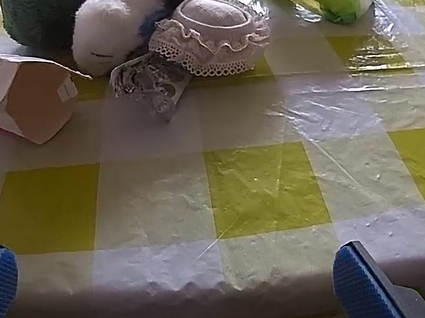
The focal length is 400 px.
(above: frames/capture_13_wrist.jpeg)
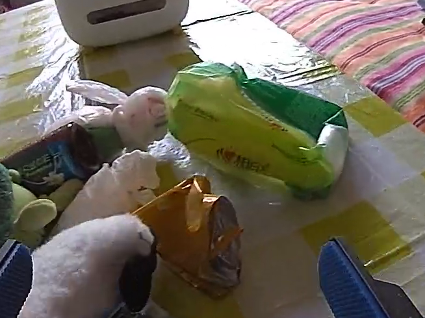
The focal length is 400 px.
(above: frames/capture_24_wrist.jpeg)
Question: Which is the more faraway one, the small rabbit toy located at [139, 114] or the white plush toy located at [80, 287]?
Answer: small rabbit toy

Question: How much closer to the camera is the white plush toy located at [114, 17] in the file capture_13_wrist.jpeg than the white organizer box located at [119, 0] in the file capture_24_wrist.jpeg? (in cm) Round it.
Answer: 30

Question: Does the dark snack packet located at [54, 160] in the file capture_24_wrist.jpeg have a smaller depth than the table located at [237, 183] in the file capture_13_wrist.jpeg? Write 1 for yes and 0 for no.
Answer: 0

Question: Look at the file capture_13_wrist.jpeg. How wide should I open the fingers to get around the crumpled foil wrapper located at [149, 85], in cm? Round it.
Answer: 3

